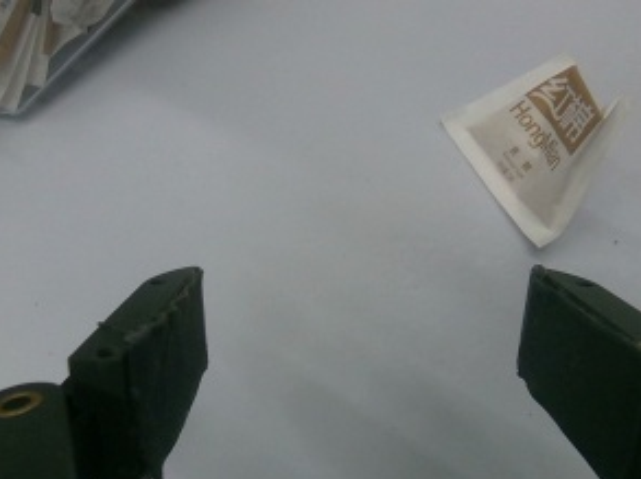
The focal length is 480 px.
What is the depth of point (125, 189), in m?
0.17
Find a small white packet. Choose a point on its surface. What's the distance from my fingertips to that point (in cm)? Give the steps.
Where the fingertips would meet: at (356, 290), depth ≈ 11.2 cm
Small white packet: at (530, 134), depth ≈ 16.4 cm
Ahead = object depth − fingertip depth = 16.4 − 11.2 = 5.2 cm
Right of the fingertips ≈ 6.4 cm
Down from the fingertips ≈ -5.1 cm
Straight-line distance = √(ahead² + right² + down²) = √(5.2² + 6.4² + (-5.1)²) = 9.7 cm
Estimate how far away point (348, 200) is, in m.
0.17
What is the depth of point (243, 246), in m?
0.16
